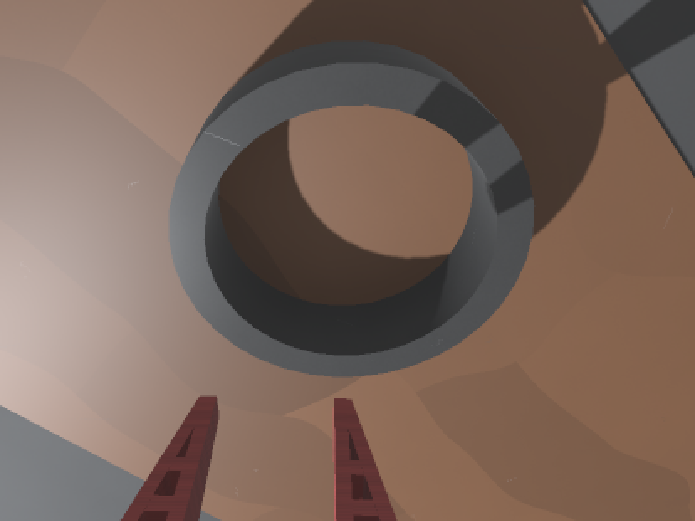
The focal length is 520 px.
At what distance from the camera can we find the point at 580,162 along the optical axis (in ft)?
0.501

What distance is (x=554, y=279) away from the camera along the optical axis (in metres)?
0.176

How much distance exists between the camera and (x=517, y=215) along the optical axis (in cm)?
13.3

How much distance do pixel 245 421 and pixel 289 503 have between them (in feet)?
0.193

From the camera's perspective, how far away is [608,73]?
0.139m

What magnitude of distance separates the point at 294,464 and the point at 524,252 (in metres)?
0.141

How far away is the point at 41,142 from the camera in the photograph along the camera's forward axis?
13.9 cm

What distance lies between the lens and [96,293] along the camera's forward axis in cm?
16.8

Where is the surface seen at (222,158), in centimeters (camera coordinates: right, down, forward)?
(-3.0, -2.4, 12.0)

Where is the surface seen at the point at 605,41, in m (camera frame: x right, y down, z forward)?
(0.065, -0.056, 0.134)

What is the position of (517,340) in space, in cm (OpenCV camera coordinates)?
(6.1, 2.8, 19.0)

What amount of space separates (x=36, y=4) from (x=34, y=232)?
67 millimetres

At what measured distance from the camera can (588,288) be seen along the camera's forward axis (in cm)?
17.9

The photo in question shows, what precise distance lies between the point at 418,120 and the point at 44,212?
0.114 meters

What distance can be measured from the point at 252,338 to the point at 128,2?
0.094 m

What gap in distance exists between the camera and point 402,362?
16.0cm

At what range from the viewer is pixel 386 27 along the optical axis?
129mm
